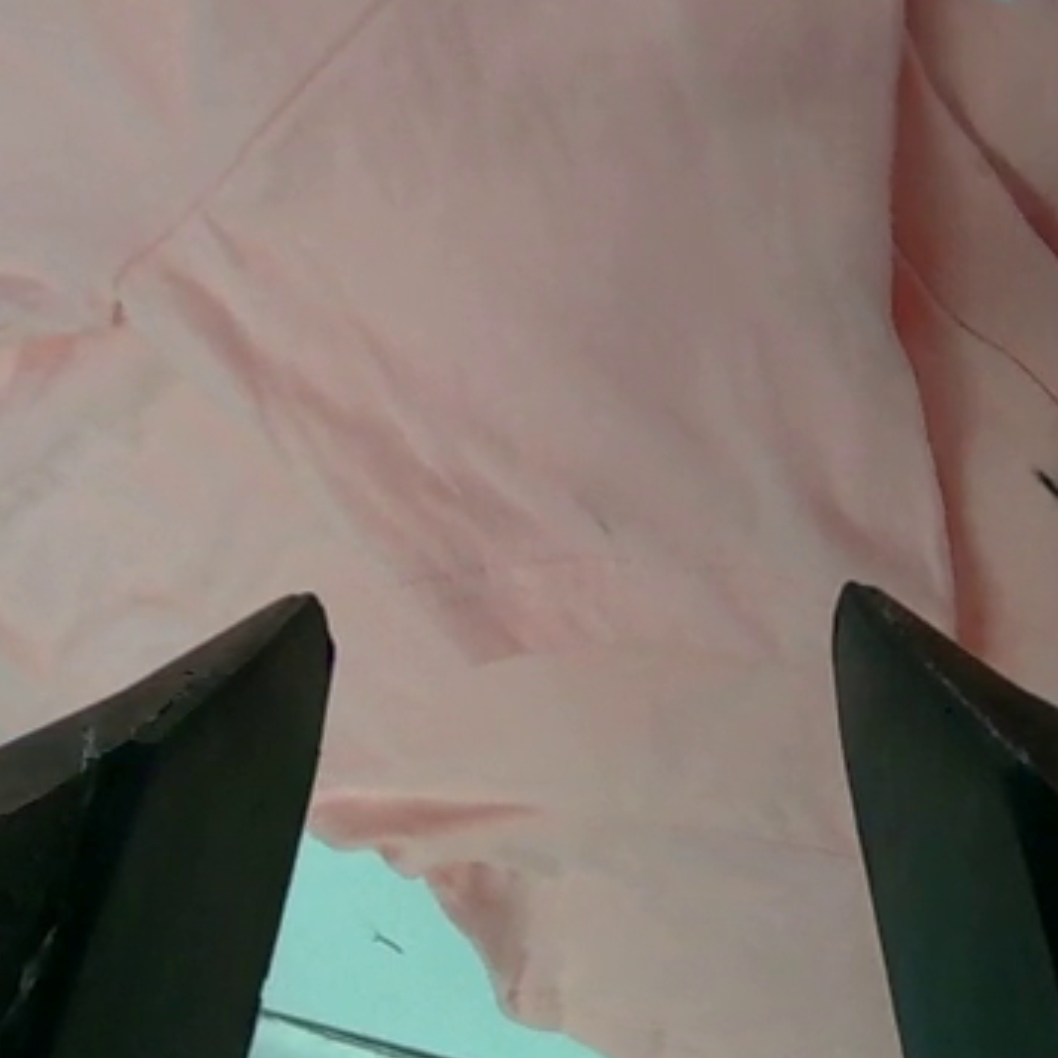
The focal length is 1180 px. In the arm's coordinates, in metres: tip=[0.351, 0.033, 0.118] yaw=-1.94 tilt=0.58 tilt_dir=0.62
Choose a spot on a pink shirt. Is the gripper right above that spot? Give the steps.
Pink shirt: pixel (474, 188)
Where the gripper would land: (812, 352)
Offset right in the image ≈ -0.068 m
Offset up in the image ≈ 0.021 m
Image right, in the arm's axes = (cos(yaw), sin(yaw)) = (cos(-1.94), sin(-1.94)) = (-0.361, -0.933)
Image up, in the arm's axes = (-sin(yaw), cos(yaw)) = (0.933, -0.361)
Move = offset right × image right + offset up × image up = -0.068 × (-0.361, -0.933) + 0.021 × (0.933, -0.361) = (0.044, 0.056) m
Goal = tip + move = (0.351, 0.033) + (0.044, 0.056) = (0.395, 0.089) m
Distance to move = √(0.044² + 0.056²) = 0.071 m
Lined up (within 0.02 m)? 0.071 ≥ 0.02, so no
